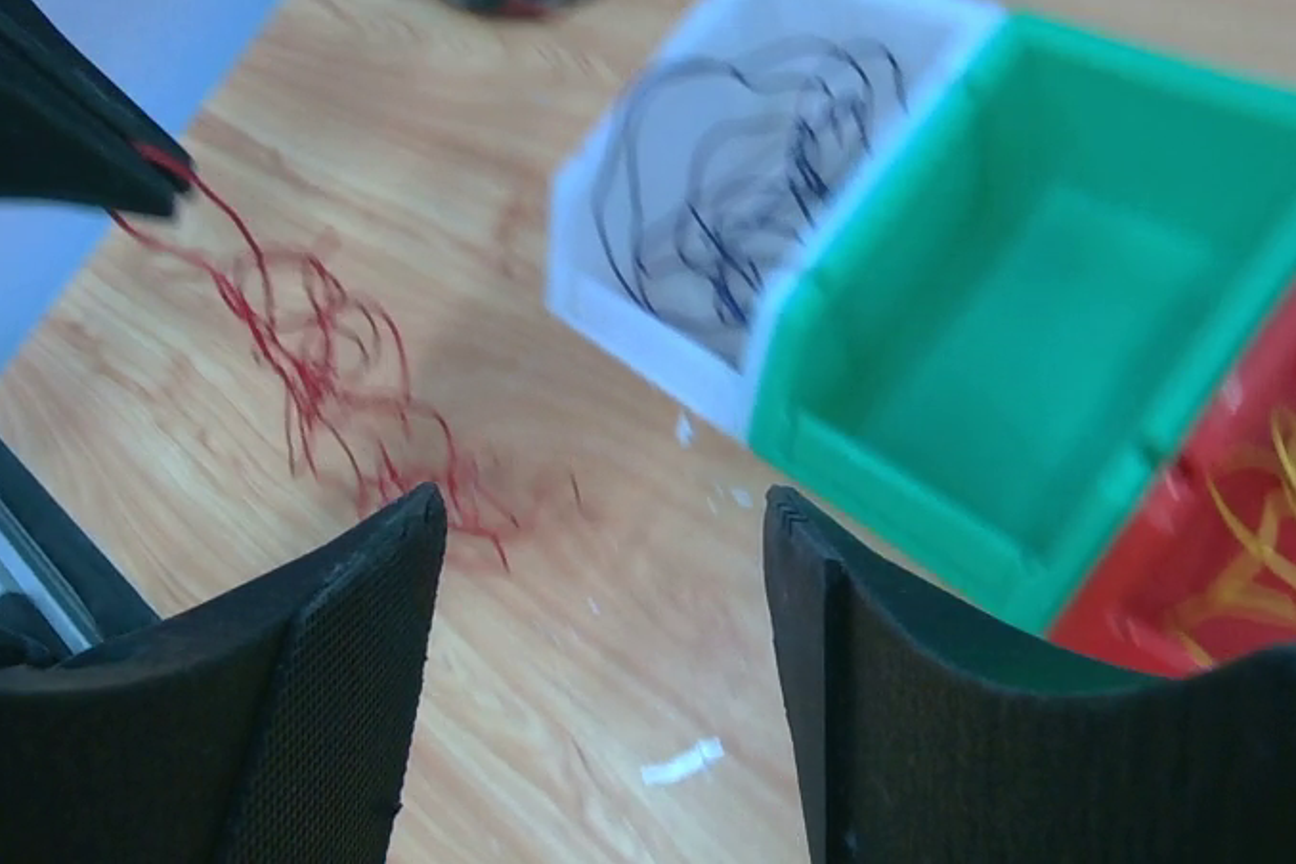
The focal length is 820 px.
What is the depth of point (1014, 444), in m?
0.314
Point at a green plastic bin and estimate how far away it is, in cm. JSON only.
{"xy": [1054, 272], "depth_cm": 33.2}
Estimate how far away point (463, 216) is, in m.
0.468
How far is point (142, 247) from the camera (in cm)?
57.0
